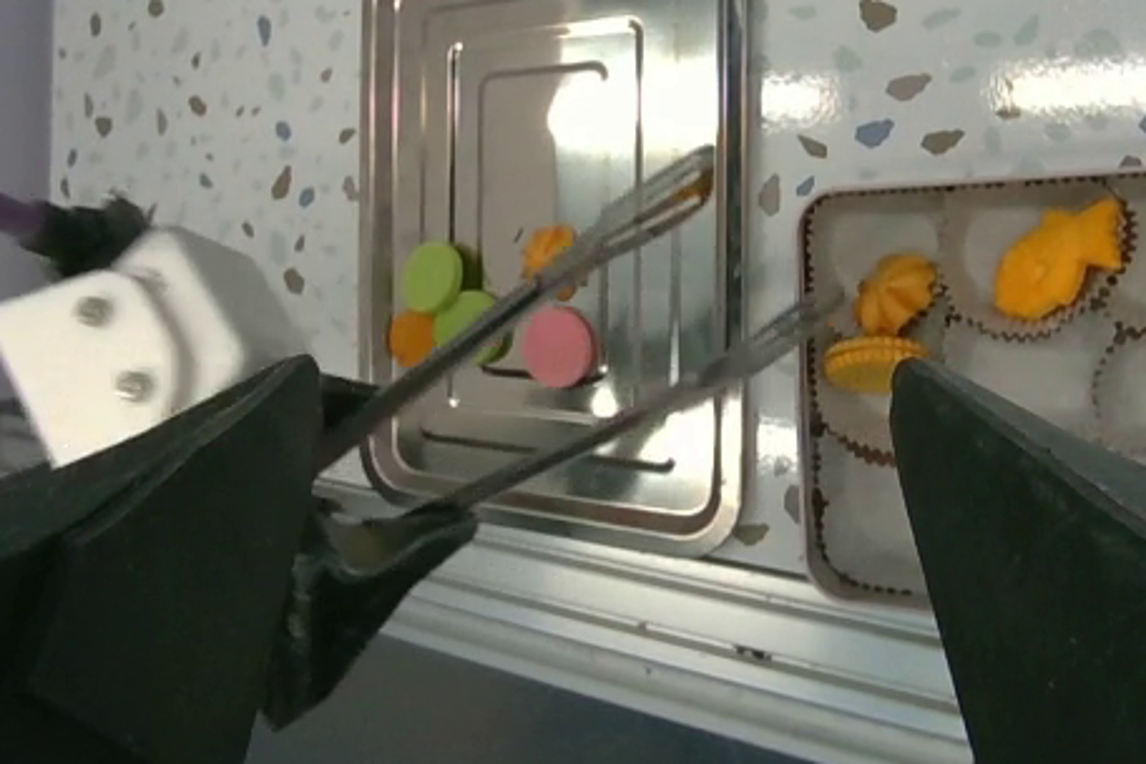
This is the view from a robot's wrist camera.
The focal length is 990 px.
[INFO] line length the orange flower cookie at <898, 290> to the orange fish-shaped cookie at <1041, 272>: 59 mm.
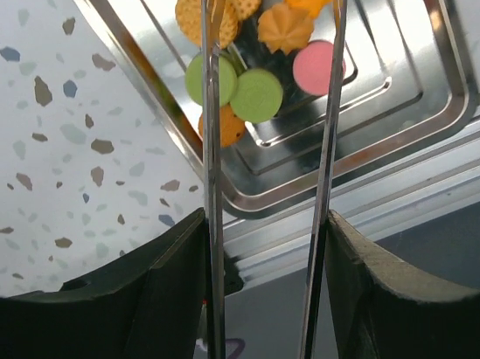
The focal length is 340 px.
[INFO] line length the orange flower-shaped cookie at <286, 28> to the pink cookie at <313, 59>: 38 mm.
